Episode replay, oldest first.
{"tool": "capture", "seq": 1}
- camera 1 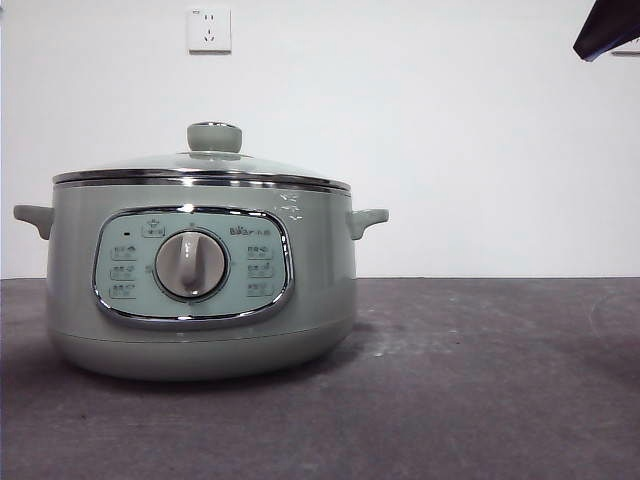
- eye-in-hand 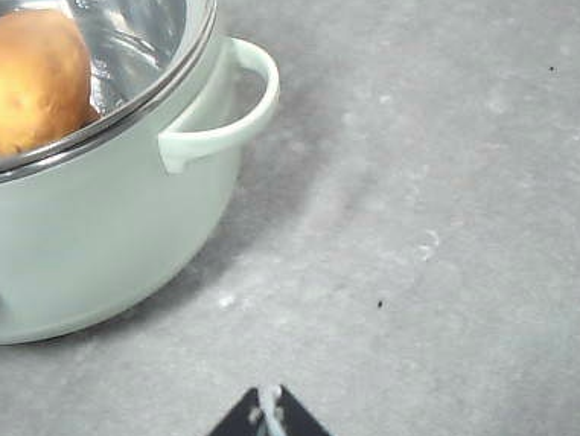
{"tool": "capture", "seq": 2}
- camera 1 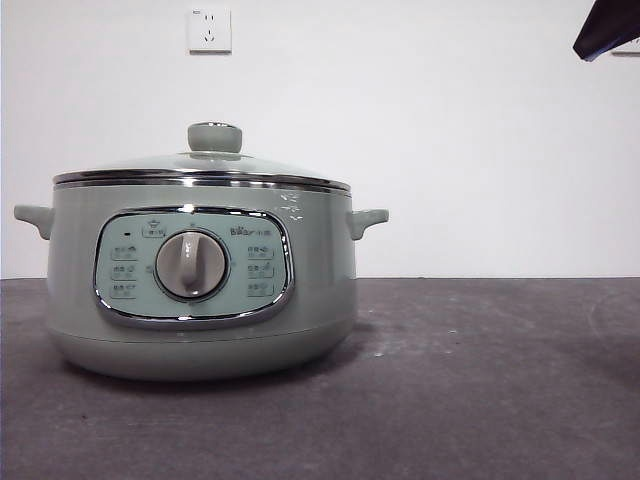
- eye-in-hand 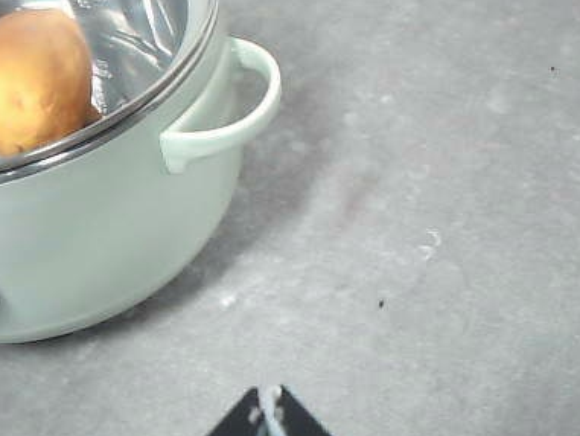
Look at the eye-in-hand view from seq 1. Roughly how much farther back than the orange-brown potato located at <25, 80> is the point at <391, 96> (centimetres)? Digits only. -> 14.1
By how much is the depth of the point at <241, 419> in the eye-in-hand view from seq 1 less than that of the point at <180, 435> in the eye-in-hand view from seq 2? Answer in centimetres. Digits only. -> 22.6
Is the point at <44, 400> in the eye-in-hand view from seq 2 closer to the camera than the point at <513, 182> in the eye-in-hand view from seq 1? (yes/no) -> Yes.
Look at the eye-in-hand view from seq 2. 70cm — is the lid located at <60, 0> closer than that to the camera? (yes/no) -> Yes.
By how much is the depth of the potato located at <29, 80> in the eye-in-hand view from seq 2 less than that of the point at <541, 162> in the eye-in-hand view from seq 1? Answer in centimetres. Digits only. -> 10.1
